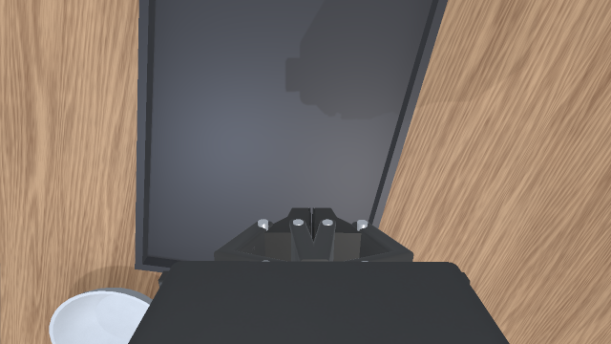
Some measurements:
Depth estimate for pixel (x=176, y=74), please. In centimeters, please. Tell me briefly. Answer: Approximately 25.4 cm.
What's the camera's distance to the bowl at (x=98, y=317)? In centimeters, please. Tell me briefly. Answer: 33.2 cm.
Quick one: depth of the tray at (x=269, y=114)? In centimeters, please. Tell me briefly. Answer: That's 26.7 cm.
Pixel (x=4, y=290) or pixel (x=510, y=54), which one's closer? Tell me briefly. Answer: The closer one is pixel (x=510, y=54).
